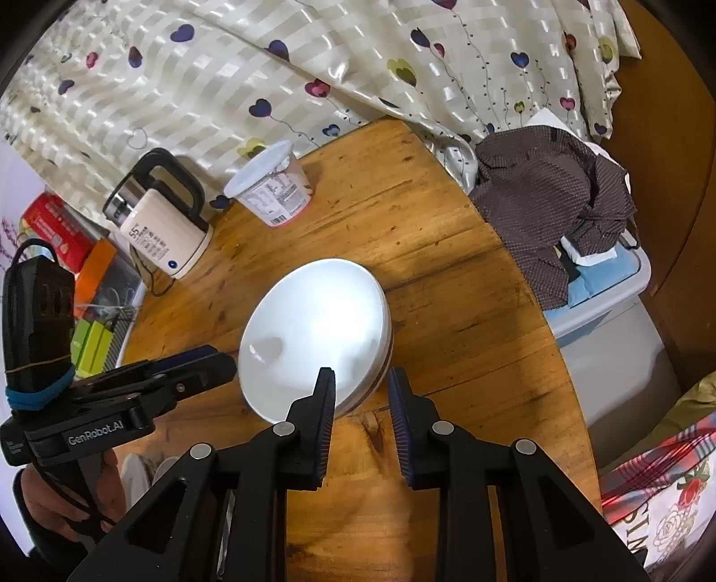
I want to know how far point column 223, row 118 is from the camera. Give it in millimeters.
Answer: 437
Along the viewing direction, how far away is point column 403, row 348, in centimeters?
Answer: 19.5
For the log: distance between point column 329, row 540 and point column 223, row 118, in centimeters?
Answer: 68.9
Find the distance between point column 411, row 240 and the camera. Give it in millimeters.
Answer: 246
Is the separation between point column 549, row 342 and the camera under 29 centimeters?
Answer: Yes
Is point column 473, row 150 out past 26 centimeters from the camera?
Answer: Yes
